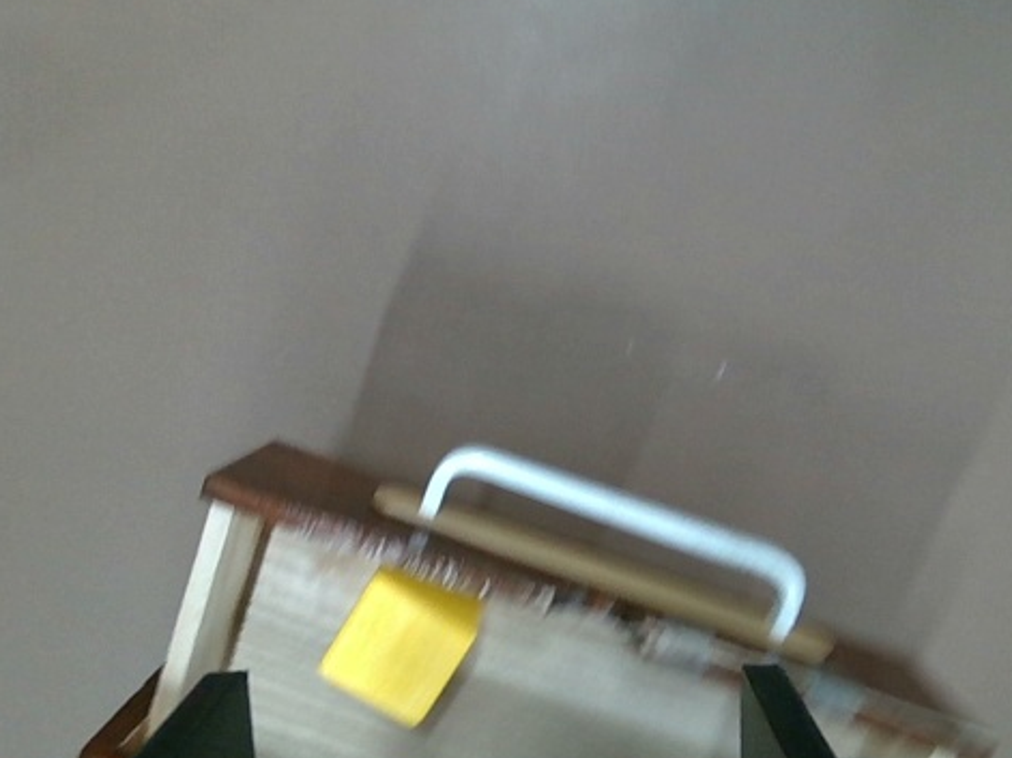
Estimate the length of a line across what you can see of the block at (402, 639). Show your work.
Real size ≈ 5.0 cm
Endpoints: (353, 610), (456, 671)
Apparent size = √((456 − 353)² + (671 − 610)²) = 120 px
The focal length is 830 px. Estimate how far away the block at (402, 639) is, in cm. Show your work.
Distance = focal length × real size / apparent size = 830 × 5.0 / 120 = 34.6 cm
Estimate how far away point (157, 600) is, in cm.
51.9
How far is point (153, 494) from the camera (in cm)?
50.7
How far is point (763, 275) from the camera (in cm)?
47.6
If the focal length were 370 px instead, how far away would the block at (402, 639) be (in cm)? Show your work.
Distance = focal length × real size / apparent size = 370 × 5.0 / 120 = 15.4 cm
